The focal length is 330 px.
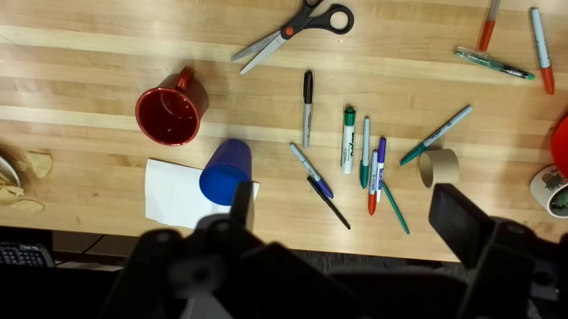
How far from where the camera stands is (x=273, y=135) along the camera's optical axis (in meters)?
0.559

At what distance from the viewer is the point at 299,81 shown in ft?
1.677

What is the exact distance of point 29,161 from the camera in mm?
601

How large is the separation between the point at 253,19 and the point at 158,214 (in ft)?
1.375

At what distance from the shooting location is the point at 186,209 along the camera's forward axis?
0.642 metres

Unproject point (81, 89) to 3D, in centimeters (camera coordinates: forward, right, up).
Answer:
(52.7, -32.8, 11.4)

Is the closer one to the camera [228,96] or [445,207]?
[445,207]

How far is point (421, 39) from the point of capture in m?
0.474

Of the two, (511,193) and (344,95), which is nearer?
(344,95)

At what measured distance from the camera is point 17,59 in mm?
505

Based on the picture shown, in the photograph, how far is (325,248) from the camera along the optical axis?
677 mm

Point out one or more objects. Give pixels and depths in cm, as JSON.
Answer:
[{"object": "patterned pot", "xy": [546, 192], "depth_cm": 55.3}]

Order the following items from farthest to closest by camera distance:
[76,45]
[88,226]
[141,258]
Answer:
[88,226]
[76,45]
[141,258]

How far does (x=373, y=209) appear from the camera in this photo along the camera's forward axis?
0.618 m

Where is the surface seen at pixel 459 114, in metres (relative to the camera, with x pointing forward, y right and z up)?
(0.524, 0.282, 0.073)

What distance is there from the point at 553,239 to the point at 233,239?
0.786 metres

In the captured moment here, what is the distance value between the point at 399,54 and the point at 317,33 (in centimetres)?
12.6

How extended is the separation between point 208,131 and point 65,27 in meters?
0.255
